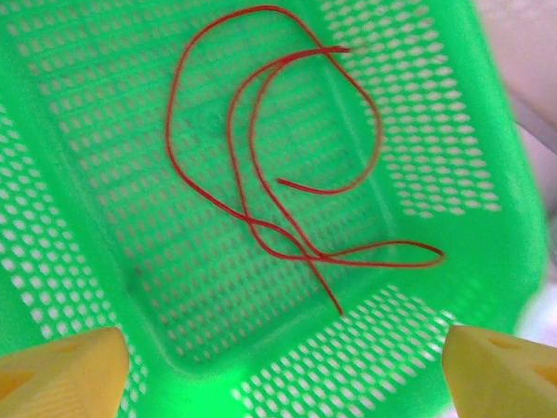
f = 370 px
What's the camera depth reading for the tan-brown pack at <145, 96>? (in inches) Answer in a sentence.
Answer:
This photo doesn't show any tan-brown pack.
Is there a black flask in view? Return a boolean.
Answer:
false
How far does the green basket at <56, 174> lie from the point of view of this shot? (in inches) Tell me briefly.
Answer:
7.9 inches.
